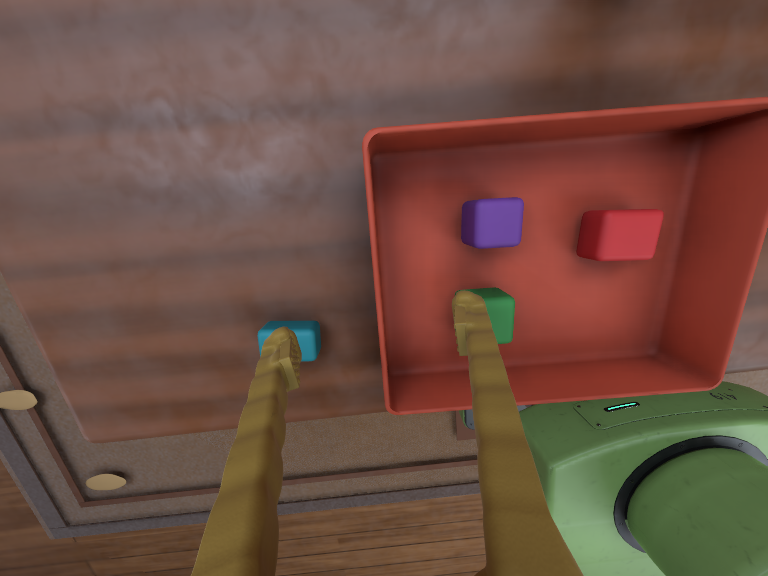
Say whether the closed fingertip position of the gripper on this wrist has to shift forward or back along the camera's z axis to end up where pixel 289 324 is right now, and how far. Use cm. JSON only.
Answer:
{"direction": "forward", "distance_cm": 6.1}

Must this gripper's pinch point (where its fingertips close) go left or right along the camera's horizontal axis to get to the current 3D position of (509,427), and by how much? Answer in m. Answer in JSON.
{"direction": "right", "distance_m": 0.038}

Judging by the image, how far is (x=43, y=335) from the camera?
0.24 meters

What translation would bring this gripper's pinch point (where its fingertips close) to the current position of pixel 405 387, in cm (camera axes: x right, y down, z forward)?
(2.4, 6.3, 6.5)

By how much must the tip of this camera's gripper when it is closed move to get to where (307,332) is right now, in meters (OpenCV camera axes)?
(-0.057, 0.012, 0.051)

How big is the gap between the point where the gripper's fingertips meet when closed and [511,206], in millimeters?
121

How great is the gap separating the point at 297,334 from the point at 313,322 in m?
0.02

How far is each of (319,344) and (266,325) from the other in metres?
0.05

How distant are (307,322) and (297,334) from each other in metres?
0.02

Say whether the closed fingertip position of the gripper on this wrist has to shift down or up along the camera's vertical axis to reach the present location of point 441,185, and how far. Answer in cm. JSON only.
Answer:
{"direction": "up", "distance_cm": 10.5}

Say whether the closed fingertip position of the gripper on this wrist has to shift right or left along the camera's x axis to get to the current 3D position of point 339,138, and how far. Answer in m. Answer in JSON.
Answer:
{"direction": "left", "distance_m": 0.029}

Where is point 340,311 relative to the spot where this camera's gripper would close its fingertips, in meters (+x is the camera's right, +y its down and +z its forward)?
(-0.034, -0.003, 0.073)

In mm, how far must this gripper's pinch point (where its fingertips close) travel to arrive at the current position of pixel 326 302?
85

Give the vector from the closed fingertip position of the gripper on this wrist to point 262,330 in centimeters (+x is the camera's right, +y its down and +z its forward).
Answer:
(-9.4, 1.0, 5.1)

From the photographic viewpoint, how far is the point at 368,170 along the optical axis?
0.534 ft

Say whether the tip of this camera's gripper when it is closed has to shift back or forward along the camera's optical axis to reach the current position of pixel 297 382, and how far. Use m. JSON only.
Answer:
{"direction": "back", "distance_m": 0.035}

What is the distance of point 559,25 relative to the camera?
19.1 centimetres

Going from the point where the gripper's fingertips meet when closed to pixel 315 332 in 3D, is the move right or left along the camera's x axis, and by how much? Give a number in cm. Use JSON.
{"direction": "left", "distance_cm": 5.2}

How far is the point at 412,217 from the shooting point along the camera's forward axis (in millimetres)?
220

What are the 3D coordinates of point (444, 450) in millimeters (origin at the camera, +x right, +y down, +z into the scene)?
(275, 739, 1234)
